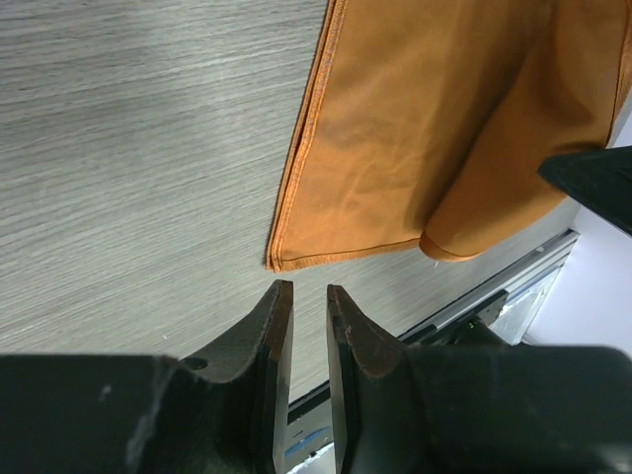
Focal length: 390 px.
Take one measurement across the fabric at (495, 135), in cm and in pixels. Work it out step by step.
True size ≈ 19.2 cm
Edge pixels: (294, 135), (608, 135)
Apparent size = 608 - 294 = 314 px
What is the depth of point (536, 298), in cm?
73.8
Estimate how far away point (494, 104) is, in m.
0.32
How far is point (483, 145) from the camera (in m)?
0.30
